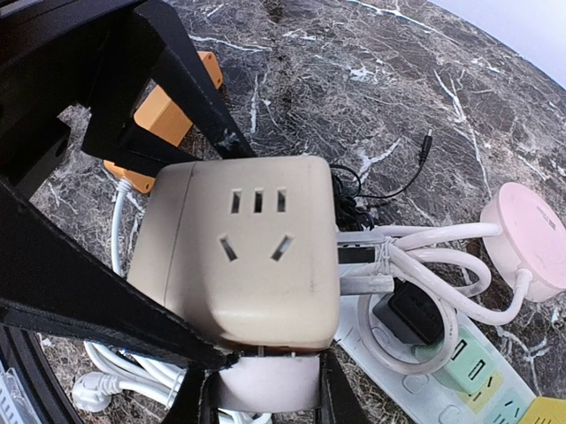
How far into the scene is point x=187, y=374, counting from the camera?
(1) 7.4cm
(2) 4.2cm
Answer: 1
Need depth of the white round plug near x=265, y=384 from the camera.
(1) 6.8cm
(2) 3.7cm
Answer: 1
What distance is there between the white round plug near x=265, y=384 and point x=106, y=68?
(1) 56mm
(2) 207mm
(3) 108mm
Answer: 3
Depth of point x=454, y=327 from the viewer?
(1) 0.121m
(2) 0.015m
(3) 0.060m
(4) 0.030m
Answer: 1
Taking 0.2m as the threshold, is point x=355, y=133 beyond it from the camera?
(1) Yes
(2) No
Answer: 1
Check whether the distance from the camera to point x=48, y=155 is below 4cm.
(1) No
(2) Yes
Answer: 1
